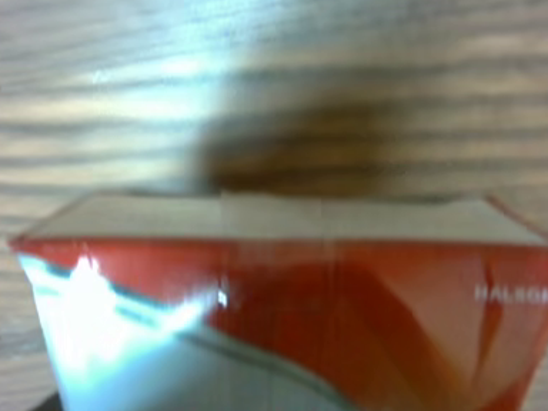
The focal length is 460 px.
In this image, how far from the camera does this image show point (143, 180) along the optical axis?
128mm

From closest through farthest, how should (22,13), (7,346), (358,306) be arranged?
(358,306) → (22,13) → (7,346)

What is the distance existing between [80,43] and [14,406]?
0.394ft

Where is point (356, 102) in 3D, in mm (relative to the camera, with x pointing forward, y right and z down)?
(120, 21, -27)

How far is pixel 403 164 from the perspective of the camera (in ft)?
0.410

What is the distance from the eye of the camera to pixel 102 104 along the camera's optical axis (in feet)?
0.399

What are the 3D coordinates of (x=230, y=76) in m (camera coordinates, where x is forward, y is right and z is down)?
(0.119, -0.011, -0.033)

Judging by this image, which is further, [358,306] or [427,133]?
[427,133]

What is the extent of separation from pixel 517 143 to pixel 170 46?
0.094 meters

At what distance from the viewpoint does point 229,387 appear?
0.192 ft

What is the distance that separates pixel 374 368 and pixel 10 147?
114mm

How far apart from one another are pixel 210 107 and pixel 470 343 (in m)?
0.087

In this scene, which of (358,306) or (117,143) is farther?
(117,143)

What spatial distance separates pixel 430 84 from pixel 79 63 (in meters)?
0.090

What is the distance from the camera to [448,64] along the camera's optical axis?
117 mm

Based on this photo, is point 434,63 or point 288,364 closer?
point 288,364

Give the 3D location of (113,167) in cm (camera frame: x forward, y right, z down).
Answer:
(12.7, -4.4, -1.0)

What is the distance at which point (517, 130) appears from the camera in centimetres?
12.1

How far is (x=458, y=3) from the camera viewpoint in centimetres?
11.2

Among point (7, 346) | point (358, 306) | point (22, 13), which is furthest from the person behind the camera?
point (7, 346)

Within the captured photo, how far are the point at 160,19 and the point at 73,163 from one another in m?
0.046

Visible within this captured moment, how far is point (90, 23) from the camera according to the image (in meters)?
0.115

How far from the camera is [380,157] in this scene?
124 mm
